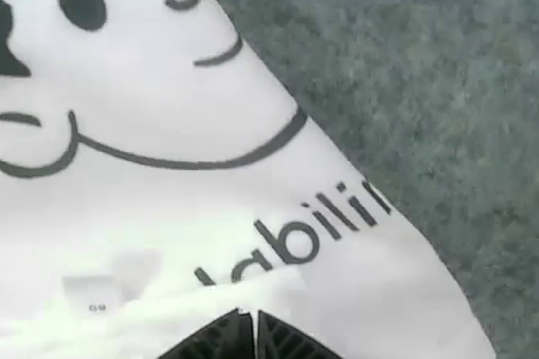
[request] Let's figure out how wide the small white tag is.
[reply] Maybe 17 mm.
